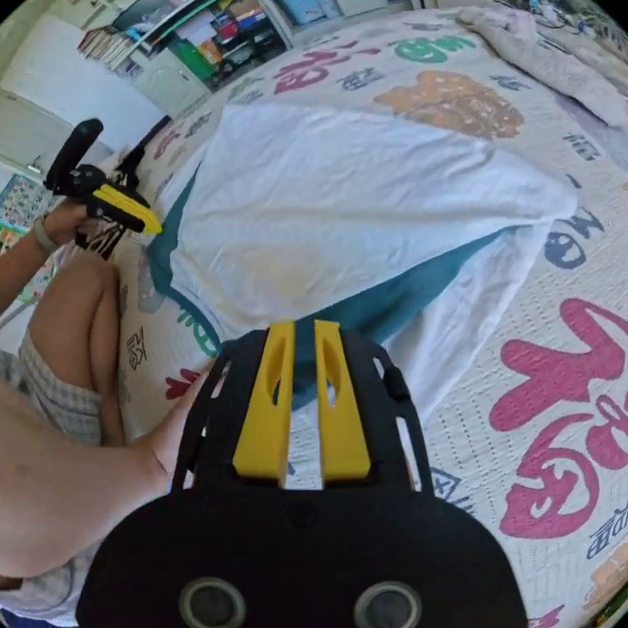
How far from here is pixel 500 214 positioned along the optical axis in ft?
0.499

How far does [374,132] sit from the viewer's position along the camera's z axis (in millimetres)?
214

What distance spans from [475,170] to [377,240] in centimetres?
11.7

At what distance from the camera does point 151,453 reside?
205 millimetres

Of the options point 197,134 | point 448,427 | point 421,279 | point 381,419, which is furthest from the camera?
point 197,134

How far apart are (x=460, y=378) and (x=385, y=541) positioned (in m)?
0.136

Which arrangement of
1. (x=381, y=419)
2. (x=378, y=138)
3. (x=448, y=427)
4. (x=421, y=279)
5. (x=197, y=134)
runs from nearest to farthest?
(x=381, y=419), (x=448, y=427), (x=421, y=279), (x=378, y=138), (x=197, y=134)

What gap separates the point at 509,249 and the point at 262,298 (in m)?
0.213

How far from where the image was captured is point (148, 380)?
29.6cm

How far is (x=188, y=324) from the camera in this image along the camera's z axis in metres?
0.270

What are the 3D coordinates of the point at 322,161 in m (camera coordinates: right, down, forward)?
(0.009, -0.161, 0.229)

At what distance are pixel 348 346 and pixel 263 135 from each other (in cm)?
32.9

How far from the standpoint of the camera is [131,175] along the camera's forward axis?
449 millimetres

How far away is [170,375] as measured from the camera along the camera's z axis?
0.906ft

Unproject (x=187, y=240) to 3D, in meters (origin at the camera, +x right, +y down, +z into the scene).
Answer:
(-0.169, -0.101, 0.292)

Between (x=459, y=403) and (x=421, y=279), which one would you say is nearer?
(x=459, y=403)

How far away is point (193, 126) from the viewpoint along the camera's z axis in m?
0.409

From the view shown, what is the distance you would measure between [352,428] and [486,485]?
14.5 cm

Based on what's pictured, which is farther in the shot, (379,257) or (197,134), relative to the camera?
(197,134)

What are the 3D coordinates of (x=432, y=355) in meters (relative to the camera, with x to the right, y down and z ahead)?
(0.082, 0.028, 0.154)

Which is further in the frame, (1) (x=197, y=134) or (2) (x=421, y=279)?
(1) (x=197, y=134)

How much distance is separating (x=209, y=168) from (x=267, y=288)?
0.249 meters

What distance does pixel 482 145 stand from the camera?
6.63 inches
